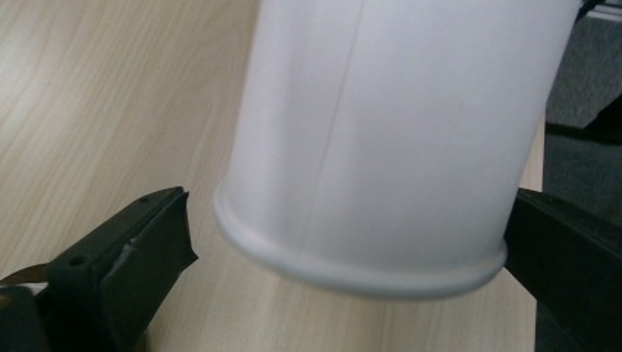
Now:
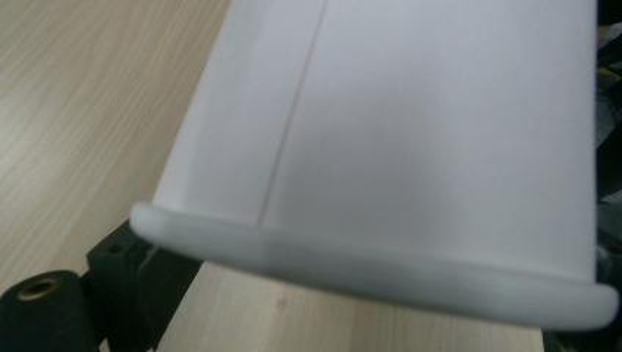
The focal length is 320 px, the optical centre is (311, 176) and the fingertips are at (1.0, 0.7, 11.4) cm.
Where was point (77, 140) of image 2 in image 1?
[86, 81]
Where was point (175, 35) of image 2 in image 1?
out of view
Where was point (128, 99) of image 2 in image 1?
[132, 34]
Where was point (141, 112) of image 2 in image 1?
[147, 49]
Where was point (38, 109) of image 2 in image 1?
[44, 46]
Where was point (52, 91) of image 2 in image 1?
[54, 26]
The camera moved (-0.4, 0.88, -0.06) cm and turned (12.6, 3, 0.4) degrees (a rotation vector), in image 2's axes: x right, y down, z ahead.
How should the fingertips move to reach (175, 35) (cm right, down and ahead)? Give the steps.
Match in image 1: out of view, so can't triangulate
Depth by eye ~ 29.2 cm
Right of the camera ~ -12.6 cm
Down from the camera ~ -13.0 cm
From the fingertips = (right, down, depth) - fingertips = (-12.6, -13.0, 29.2) - (1.0, 0.7, 11.4) = (-13.6, -13.7, 17.8) cm
Between the fingers? no
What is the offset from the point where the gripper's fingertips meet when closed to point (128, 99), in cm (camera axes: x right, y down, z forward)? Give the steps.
Match in image 1: (132, 34)
Lens distortion: small
Corrected for the turn = (132, 34) rotated by (-12.6, -3, -0.4) degrees = (122, 110)
Shift in y = 110 - 99 = 11 px
Pixels from centre = 110 - 176 = -66 px
Depth = (focal length * move down - pixels from centre * move ahead) / shift = (320 * 0.88 - (-66) * (-0.06)) / 11 = (281.6 - 3.96) / 11 = 277.64 / 11 = 25.2 cm
Right of the camera ~ -14.5 cm
Down from the camera ~ -6.2 cm
From the fingertips = (right, down, depth) - fingertips = (-14.5, -6.2, 25.2) - (1.0, 0.7, 11.4) = (-15.5, -6.9, 13.8) cm
Between the fingers? no
